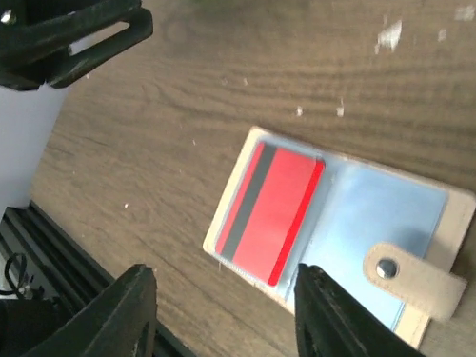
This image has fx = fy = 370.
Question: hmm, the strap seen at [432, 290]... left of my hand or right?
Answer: right

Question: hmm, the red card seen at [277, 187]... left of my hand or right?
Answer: right

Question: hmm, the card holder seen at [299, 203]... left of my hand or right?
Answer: right

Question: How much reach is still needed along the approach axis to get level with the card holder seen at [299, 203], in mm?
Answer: approximately 132 millimetres

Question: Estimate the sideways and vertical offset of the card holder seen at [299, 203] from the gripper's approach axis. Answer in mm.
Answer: right by 48 millimetres, then down by 59 millimetres

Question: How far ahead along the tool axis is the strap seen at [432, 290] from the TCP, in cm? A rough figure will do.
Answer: approximately 6 centimetres

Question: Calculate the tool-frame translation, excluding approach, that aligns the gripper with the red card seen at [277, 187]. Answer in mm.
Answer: right by 35 millimetres, then down by 56 millimetres

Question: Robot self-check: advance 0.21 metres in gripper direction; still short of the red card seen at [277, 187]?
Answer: no

